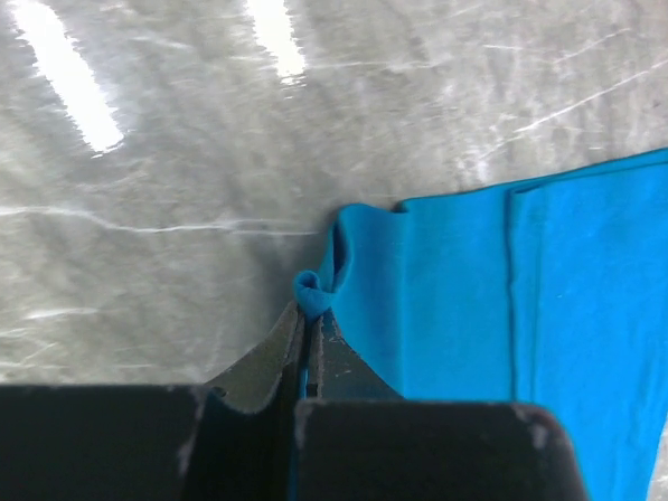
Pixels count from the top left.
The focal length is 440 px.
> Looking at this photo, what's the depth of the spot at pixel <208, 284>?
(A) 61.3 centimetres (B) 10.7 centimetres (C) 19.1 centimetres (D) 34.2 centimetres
(C)
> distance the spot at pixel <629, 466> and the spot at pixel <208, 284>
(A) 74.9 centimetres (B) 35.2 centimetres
(B)
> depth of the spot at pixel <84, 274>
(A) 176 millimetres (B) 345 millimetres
(A)
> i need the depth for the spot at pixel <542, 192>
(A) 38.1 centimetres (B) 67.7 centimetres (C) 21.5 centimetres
(C)
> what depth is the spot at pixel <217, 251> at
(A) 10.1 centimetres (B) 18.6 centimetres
(B)
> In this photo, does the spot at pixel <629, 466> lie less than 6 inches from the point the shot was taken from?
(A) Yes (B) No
(B)
